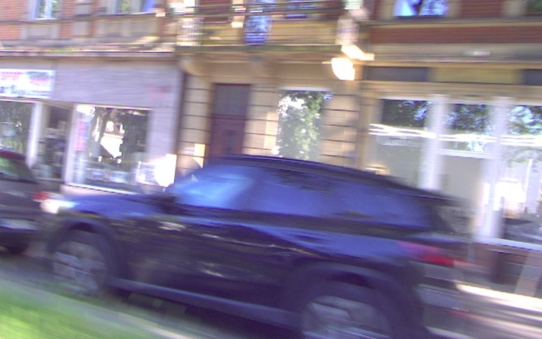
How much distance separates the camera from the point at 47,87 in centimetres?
1655

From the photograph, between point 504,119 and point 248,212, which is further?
point 504,119

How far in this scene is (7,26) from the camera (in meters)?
17.7

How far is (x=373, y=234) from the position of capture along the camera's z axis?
185 inches

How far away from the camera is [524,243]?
11990 mm

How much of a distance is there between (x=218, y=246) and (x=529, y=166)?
1413 centimetres

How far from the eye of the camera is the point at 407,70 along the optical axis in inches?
504

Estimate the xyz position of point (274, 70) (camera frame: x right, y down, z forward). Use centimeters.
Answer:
(3, -224, 1383)

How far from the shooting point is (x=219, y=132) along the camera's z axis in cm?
1468

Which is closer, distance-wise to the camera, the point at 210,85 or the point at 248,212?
the point at 248,212

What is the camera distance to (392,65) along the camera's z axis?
12.9 meters

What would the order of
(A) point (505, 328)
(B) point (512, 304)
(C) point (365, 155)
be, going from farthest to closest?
(C) point (365, 155) → (B) point (512, 304) → (A) point (505, 328)

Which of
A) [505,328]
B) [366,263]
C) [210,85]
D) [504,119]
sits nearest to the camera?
[366,263]

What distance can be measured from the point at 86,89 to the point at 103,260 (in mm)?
11413

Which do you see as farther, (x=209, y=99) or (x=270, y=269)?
(x=209, y=99)

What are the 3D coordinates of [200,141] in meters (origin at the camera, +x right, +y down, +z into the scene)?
(-1.80, -0.69, 14.52)

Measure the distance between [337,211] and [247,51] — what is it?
8.68m

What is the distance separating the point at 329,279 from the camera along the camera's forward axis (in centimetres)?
503

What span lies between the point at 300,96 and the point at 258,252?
9239 millimetres

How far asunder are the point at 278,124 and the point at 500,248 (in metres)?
5.33

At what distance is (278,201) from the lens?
16.9 feet

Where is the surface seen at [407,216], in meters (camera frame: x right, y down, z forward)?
(1.07, 0.36, 4.81)

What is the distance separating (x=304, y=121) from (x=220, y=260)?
11919 mm
